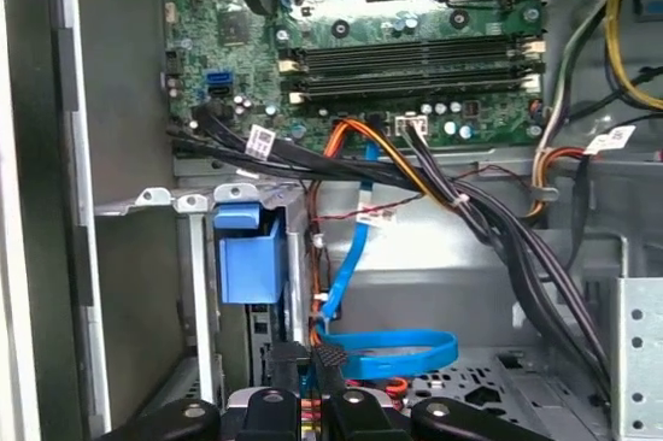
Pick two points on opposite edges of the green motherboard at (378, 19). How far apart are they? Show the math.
True span ≈ 24.2 cm
Edges: (165, 19), (541, 19)
Span in the image = 541 - 165 = 376 px
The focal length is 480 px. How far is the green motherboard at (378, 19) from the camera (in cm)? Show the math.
Depth = focal length × true span / span in the image = 480 × 24.2 / 376 = 30.9 cm
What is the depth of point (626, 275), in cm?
21.6
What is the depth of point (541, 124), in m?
0.29
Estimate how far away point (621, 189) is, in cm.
21.6
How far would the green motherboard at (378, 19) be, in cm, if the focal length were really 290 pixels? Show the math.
Depth = focal length × true span / span in the image = 290 × 24.2 / 376 = 18.7 cm
